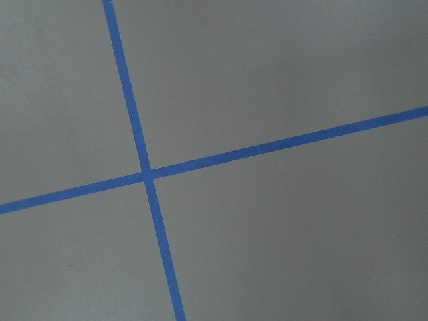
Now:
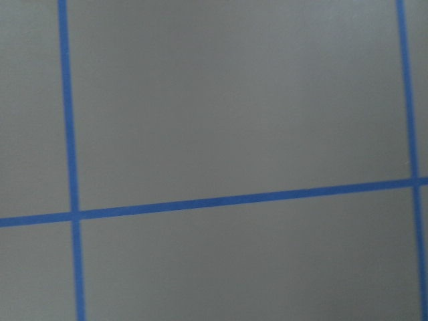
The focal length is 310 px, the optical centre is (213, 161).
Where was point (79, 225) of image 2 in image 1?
[153, 184]
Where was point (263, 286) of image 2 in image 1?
[363, 227]
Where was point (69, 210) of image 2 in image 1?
[140, 170]
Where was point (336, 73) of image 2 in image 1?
out of view
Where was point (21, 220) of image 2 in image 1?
[93, 187]
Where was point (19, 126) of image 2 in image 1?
[75, 88]
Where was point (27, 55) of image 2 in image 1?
[72, 10]
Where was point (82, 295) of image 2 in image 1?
[168, 259]
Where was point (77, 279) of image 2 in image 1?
[160, 242]
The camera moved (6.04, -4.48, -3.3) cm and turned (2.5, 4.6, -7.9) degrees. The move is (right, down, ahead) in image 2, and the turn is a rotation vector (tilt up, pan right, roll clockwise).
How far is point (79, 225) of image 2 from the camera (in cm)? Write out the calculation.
In image 1: (153, 184)
Lens distortion: small
Corrected for the turn = (153, 184) rotated by (-2.5, -4.6, 7.9) degrees = (123, 188)
Parallax in x = 123 − 79 = 44 px
Pixels from centre = 123 − 213 = -90 px
Depth = (focal length × move right − pixels from centre × move ahead) / parallax = (310 × 6.04 − (-90) × (-3.3)) / 44 = (1872.4 − 297) / 44 = 1575.4 / 44 = 35.8 cm
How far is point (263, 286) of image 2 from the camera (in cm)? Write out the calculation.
In image 1: (363, 227)
Lens distortion: small
Corrected for the turn = (363, 227) rotated by (-2.5, -4.6, 7.9) degrees = (324, 257)
Parallax in x = 324 − 263 = 61 px
Pixels from centre = 324 − 213 = 111 px
Depth = (focal length × move right − pixels from centre × move ahead) / parallax = (310 × 6.04 − 111 × (-3.3)) / 61 = (1872.4 − (-366.3)) / 61 = 2238.7 / 61 = 36.7 cm
